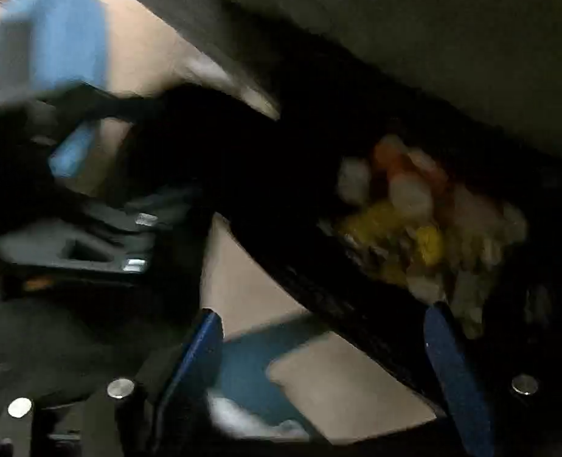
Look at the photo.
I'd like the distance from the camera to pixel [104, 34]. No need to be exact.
roughly 69 centimeters
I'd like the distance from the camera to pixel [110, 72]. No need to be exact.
roughly 69 centimeters
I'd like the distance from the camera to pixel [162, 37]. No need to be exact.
roughly 71 centimeters
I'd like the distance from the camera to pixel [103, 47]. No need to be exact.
roughly 69 centimeters
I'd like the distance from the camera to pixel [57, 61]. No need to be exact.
roughly 61 centimeters
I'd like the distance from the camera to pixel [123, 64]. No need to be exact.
roughly 69 centimeters
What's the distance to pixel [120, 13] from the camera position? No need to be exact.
roughly 71 centimeters
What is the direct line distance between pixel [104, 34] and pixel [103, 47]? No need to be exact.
roughly 4 centimeters
